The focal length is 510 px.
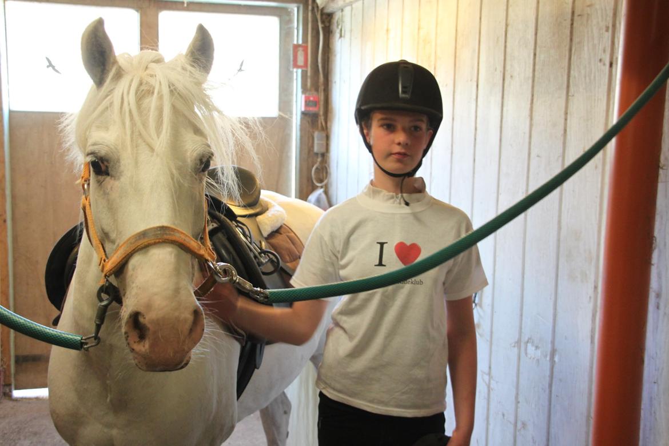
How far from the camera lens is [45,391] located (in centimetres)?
325

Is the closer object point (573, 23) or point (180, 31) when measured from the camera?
point (573, 23)

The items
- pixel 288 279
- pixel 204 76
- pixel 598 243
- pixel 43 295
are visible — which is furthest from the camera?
pixel 43 295

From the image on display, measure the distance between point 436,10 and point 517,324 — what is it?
132cm

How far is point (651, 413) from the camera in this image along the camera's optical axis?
1079mm

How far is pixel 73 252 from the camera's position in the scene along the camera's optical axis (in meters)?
1.27

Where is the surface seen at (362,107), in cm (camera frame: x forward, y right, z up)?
(109, 6, 25)

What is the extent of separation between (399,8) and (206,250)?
2.02m

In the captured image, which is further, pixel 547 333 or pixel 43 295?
pixel 43 295

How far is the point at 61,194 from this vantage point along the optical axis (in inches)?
124

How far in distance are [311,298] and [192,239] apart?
0.71 feet

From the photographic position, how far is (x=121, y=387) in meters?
0.96

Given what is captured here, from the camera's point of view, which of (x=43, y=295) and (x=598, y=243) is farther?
(x=43, y=295)

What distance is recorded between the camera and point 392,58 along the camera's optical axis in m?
2.54

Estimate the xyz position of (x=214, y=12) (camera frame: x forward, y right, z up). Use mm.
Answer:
(3219, -754, 1322)

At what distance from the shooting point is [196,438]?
1057 mm

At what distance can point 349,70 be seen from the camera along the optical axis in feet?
10.00

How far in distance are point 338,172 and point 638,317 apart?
2.30 m

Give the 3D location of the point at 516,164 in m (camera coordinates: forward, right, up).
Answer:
(1.61, 0.57, 0.18)

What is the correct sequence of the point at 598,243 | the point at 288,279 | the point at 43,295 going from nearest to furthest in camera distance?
the point at 598,243 < the point at 288,279 < the point at 43,295

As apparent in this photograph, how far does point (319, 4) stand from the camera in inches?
127

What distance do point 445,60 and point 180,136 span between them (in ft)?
4.83

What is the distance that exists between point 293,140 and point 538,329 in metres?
2.33
